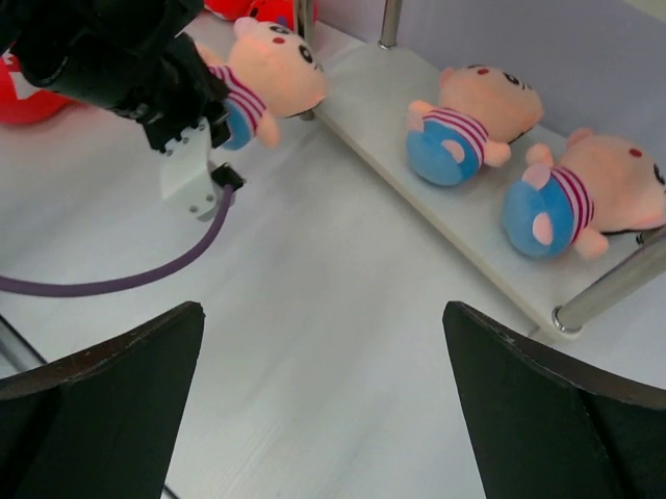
As far as I can tell, the spot at pixel (557, 44) is 23in from the camera.
As far as I can tell, the spot at pixel (328, 106) is 22in from the camera.
As far as I can tell, the spot at pixel (61, 255) is 20in from the camera.
As far as I can tell, the spot at pixel (111, 300) is 19in from the camera.
As far as I can tell, the spot at pixel (124, 358) is 4in from the camera.
